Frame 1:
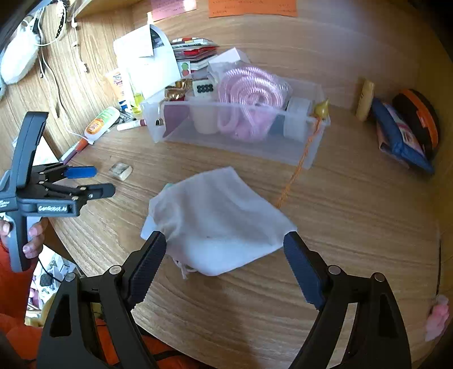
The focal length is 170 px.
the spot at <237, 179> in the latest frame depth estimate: 184 millimeters
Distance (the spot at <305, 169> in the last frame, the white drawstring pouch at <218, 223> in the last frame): 139 millimeters
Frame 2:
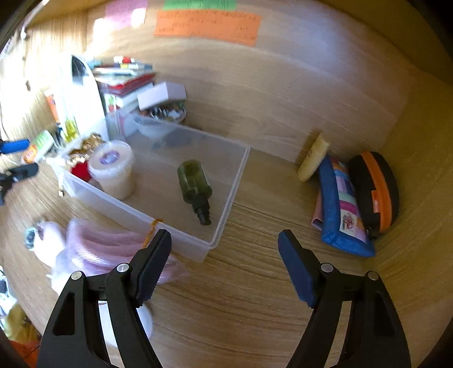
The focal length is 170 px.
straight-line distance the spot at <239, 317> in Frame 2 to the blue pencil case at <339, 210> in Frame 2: 196 millimeters
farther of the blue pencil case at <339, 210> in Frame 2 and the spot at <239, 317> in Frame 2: the blue pencil case at <339, 210> in Frame 2
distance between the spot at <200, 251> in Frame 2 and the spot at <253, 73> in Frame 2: 292 millimeters
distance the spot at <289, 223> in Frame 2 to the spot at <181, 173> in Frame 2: 179 millimeters
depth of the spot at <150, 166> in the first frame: 237 millimeters
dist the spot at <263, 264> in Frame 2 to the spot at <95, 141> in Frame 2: 280 millimeters
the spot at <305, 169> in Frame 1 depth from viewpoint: 205 millimeters
